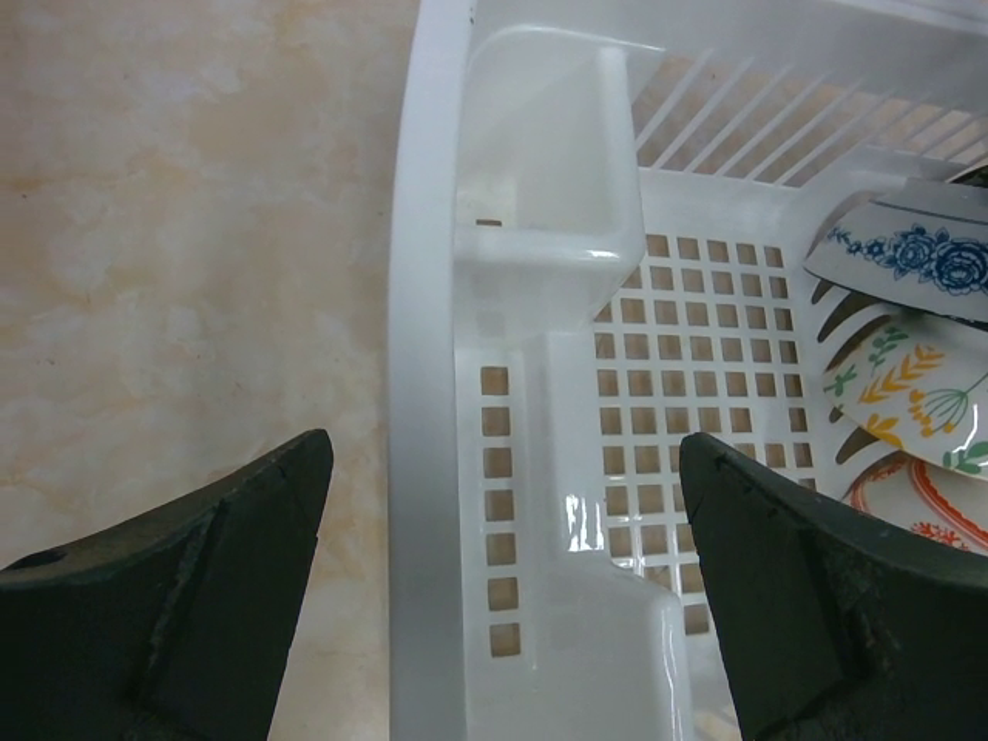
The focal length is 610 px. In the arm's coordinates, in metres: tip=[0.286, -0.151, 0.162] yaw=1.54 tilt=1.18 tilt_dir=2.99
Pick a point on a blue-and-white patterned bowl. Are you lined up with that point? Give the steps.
Blue-and-white patterned bowl: pixel (911, 247)
Going straight down, the gripper lands at: (428, 497)
Error right in the picture ≈ 0.209 m
Error up in the picture ≈ 0.110 m
Picture right, in the arm's axes = (cos(yaw), sin(yaw)) = (cos(1.54), sin(1.54)) = (0.031, 1.000)
Picture up, in the arm's axes = (-sin(yaw), cos(yaw)) = (-1.000, 0.031)
Move = error right × picture right + error up × picture up = 0.209 × (0.031, 1.000) + 0.110 × (-1.000, 0.031) = (-0.104, 0.212) m
Goal = tip + move = (0.286, -0.151) + (-0.104, 0.212) = (0.182, 0.061) m
Length of the move = √((-0.104)² + 0.212²) = 0.236 m
Lined up (within 0.02 m)? 0.236 ≥ 0.02, so no
